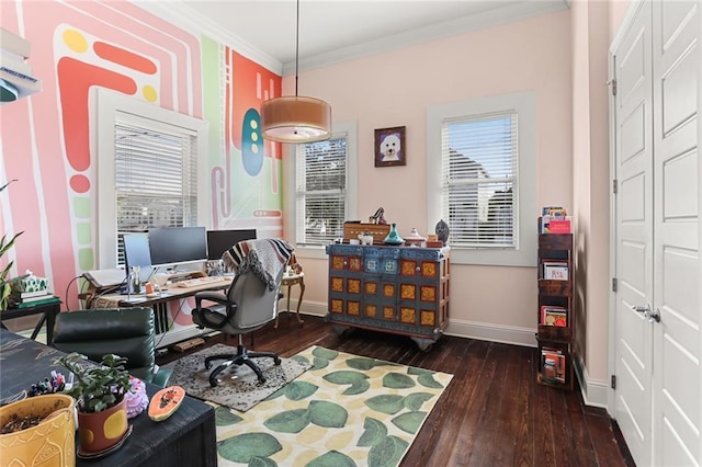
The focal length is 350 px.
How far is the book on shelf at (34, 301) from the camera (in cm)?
242.8
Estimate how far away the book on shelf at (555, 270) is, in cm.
276.4
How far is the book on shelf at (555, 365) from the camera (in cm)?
270.1
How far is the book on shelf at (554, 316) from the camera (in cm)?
275.6
